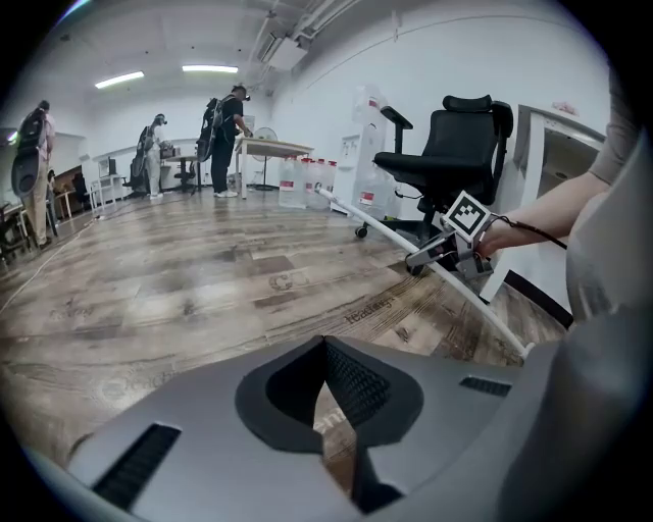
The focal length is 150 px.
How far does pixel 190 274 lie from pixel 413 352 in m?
0.586

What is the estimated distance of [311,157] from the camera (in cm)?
224.1

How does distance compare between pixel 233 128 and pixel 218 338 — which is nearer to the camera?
pixel 218 338

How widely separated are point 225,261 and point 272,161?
474.9 centimetres

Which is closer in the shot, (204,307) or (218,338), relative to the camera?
(218,338)

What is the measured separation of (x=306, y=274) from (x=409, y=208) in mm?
1186

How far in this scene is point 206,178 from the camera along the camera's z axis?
3.903m

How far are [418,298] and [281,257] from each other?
1.528ft

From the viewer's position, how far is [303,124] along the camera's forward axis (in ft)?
7.604

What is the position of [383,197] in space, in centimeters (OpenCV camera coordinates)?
(51.3, -56.1, 123.6)

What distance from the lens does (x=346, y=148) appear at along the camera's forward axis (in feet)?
4.121

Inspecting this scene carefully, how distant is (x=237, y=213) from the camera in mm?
1044

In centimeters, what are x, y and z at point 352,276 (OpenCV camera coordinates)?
(9.0, 4.7, 47.8)

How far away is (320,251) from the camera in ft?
2.040

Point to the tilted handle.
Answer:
[367, 217]

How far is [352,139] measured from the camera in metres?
1.172

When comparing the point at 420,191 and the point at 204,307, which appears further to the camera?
the point at 420,191

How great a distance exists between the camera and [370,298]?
1.296 feet
